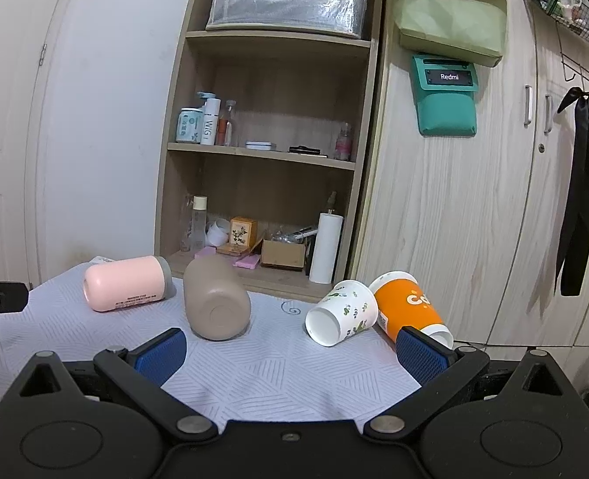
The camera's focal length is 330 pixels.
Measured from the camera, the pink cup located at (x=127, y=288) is fourteen inches away.
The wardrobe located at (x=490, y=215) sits twenty-five inches from the camera.
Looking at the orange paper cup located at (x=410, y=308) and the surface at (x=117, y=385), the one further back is the orange paper cup located at (x=410, y=308).
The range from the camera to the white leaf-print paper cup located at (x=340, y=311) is fifteen inches.
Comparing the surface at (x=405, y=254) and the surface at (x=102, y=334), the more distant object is the surface at (x=405, y=254).
